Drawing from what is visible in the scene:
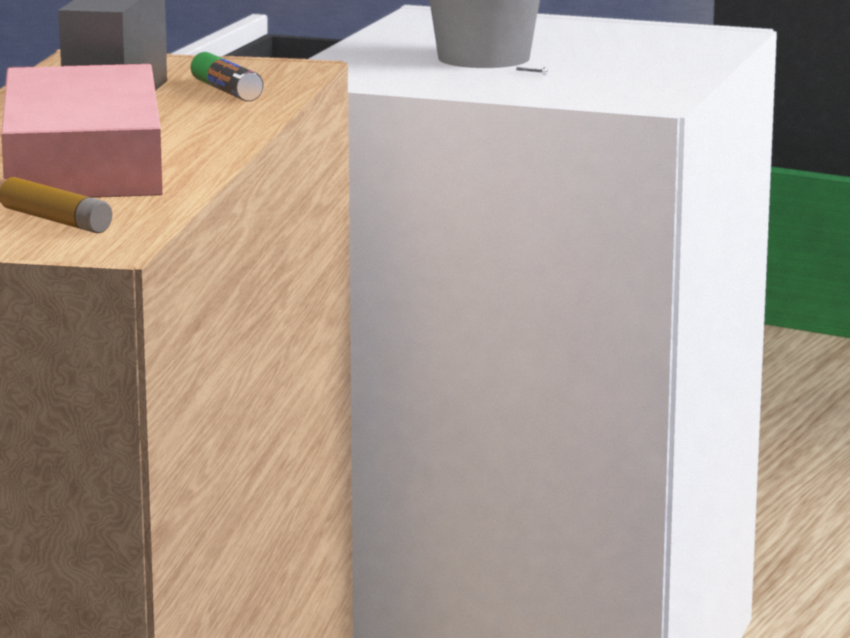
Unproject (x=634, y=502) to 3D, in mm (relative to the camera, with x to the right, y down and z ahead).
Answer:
(139, 122, 1717)

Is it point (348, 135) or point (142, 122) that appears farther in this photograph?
point (348, 135)

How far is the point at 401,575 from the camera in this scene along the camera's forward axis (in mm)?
1791

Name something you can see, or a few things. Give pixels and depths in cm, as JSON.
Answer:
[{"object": "box", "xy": [83, 129], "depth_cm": 131.5}]

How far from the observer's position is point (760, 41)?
1.856 m

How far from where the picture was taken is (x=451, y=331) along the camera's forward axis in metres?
1.724

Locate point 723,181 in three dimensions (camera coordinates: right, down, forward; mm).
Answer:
(204, -94, 1765)

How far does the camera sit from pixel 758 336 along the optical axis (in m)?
1.941

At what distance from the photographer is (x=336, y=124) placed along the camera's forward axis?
1.613 meters

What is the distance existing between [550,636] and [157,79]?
1.585 ft

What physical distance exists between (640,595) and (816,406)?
807 mm

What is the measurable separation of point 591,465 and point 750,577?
34.1 centimetres

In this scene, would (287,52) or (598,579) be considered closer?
(598,579)

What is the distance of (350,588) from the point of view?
174.1 centimetres

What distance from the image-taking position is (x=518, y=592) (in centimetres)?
176.5

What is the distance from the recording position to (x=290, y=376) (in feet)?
5.000

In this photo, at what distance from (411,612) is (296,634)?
22.7cm

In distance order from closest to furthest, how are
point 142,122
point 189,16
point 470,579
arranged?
point 142,122, point 470,579, point 189,16
